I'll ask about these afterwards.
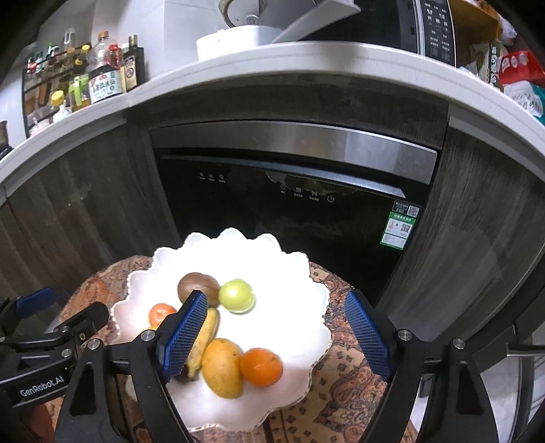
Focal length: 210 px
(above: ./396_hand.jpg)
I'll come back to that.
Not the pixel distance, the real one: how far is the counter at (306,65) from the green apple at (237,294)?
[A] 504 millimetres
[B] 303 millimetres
[B]

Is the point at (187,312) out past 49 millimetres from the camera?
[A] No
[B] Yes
[B]

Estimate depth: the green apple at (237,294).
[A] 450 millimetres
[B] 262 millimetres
[B]

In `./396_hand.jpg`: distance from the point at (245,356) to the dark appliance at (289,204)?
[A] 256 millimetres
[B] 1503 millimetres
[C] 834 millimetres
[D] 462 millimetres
[A]

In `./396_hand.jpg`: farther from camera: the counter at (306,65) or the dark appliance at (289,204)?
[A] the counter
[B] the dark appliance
[B]

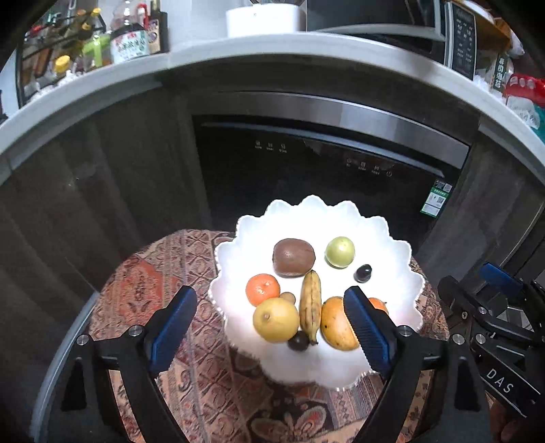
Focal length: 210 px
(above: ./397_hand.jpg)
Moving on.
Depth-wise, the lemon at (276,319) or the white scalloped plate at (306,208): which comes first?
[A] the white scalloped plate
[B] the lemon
[B]

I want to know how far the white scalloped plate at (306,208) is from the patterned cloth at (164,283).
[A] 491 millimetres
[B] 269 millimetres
[B]

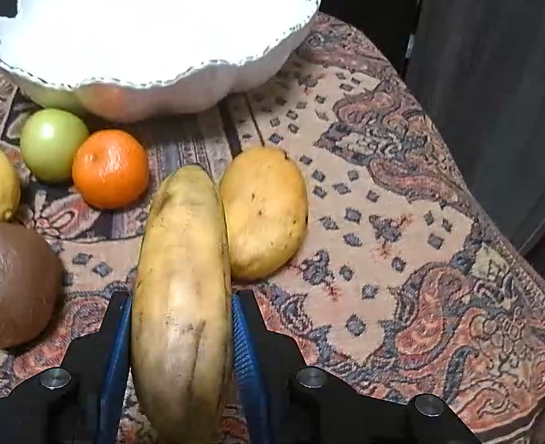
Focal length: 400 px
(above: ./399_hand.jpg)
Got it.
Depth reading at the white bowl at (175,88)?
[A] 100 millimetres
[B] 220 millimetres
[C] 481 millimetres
[B]

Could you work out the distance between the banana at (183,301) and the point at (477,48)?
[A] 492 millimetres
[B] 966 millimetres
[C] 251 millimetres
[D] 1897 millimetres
[A]

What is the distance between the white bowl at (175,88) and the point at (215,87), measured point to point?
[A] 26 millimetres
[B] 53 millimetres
[A]

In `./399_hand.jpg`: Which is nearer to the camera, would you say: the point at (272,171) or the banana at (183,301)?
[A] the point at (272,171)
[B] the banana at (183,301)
[B]

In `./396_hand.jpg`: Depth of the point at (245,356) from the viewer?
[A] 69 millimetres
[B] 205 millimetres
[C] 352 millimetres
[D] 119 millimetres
[B]

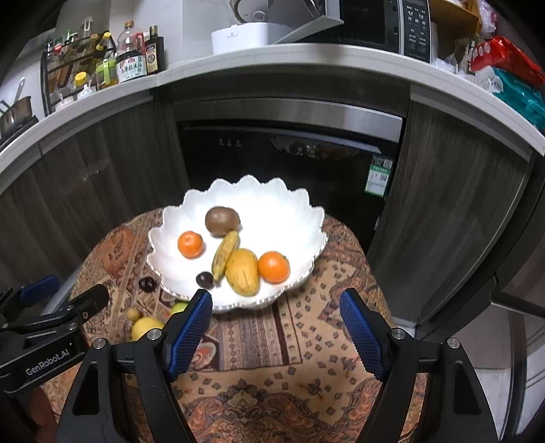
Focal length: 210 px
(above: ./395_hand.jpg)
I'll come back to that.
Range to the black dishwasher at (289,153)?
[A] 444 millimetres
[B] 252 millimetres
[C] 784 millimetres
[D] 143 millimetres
[A]

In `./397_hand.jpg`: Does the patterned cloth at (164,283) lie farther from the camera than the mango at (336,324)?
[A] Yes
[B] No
[A]

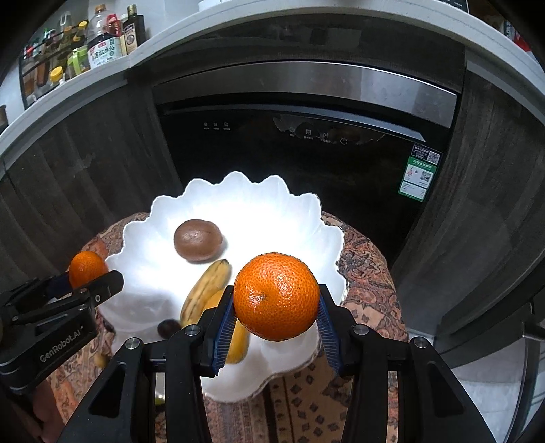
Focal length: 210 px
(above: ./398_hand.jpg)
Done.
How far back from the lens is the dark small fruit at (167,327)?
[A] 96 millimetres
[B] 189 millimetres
[B]

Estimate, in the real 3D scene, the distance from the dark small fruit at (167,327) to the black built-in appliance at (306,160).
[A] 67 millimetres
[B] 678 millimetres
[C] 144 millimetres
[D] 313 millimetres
[D]

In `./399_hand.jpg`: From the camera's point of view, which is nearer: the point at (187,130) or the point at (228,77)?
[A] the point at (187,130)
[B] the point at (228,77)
[B]

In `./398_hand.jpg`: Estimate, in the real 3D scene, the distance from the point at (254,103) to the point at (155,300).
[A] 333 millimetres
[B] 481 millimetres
[A]

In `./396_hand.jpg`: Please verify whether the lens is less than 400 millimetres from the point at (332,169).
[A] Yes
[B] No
[A]

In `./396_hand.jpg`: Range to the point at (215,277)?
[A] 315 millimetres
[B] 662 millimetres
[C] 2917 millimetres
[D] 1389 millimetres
[A]

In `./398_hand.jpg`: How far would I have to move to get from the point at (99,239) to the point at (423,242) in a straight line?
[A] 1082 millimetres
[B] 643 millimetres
[B]

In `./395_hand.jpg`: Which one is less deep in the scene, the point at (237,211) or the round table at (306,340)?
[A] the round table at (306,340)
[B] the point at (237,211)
[A]

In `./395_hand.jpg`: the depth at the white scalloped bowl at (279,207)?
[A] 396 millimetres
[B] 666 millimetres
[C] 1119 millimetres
[A]

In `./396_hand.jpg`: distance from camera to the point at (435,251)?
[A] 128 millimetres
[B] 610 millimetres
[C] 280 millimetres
[C]

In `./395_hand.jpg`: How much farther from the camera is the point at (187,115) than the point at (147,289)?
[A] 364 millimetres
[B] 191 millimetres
[B]

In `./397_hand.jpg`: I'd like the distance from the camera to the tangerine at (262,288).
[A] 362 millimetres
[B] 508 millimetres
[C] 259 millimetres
[C]

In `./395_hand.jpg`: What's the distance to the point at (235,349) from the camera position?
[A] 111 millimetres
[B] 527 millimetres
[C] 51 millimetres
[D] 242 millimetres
[D]

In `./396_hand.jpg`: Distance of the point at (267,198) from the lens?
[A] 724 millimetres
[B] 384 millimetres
[B]

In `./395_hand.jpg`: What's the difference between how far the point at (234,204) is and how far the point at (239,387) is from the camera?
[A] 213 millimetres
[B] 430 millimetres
[A]

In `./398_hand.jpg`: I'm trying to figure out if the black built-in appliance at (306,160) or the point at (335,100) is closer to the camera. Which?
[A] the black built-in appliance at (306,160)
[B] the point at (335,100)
[B]

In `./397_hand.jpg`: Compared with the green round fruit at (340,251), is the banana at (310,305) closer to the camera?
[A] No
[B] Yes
[B]

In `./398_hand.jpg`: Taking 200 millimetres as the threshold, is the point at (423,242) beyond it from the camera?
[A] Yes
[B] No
[A]

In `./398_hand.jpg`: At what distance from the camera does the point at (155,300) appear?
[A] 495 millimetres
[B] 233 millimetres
[B]

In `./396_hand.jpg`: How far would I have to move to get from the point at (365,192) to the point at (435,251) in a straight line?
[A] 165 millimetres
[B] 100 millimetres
[A]

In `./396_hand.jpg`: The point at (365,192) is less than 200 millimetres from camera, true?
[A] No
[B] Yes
[A]

